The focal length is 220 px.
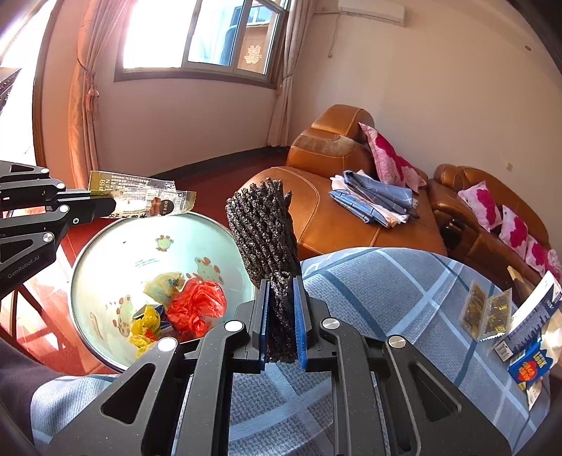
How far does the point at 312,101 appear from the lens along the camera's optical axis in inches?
90.90

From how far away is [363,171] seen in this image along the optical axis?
120.6 centimetres

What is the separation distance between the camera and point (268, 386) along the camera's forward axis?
117 mm

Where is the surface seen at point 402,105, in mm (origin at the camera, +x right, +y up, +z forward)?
(1375, 1393, 1825)

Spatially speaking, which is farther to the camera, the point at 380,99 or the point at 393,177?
the point at 380,99

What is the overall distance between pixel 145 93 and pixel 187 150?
655 millimetres

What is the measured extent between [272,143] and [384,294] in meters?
2.589

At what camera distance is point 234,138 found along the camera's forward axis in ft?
6.697

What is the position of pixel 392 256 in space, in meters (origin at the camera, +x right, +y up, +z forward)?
(0.158, -0.037, 0.268)

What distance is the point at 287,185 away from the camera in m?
0.958

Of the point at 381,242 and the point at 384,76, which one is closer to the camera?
the point at 381,242

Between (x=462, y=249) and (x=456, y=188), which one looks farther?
(x=456, y=188)

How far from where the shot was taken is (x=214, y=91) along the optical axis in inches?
59.38

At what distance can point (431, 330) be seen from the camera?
0.176 m

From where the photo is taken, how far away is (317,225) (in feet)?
2.671

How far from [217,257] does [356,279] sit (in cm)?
18.6

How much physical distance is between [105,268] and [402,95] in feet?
8.926

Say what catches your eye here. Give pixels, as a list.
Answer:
- black net (261, 228)
